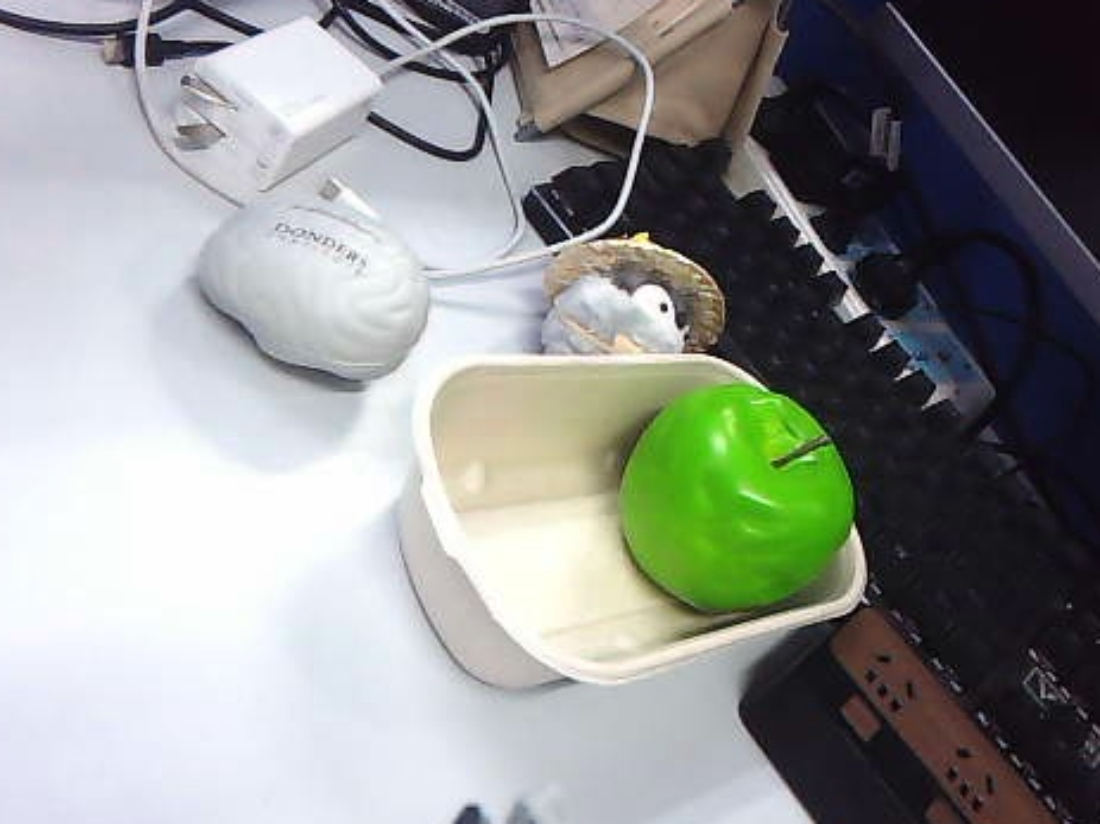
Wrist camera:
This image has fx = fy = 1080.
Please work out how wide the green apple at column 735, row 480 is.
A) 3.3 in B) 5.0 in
A)
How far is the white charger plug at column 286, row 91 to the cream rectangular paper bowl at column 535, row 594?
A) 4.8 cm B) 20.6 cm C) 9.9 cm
B)
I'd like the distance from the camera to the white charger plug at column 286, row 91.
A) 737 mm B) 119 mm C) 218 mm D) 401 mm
D)
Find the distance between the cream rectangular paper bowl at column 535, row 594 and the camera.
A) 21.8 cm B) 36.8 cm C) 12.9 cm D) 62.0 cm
B)
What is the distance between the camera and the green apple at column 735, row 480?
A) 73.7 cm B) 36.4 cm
B)
